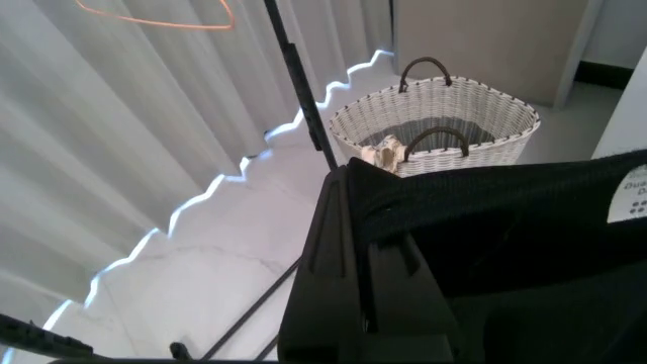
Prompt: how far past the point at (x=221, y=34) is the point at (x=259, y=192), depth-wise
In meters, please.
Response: Roughly 0.24 metres.

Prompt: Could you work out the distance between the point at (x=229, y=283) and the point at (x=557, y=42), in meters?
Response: It comes to 1.50 metres.

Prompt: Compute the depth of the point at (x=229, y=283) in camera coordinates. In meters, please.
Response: Close to 1.20 metres.

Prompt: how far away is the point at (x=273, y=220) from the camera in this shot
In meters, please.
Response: It's roughly 1.34 metres from the lens.

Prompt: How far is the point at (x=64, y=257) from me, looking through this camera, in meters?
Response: Its depth is about 1.20 metres.

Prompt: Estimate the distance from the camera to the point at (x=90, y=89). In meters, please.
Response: The camera is 1.01 metres from the point at (x=90, y=89).

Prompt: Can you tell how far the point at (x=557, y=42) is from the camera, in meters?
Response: Its depth is about 1.20 metres.

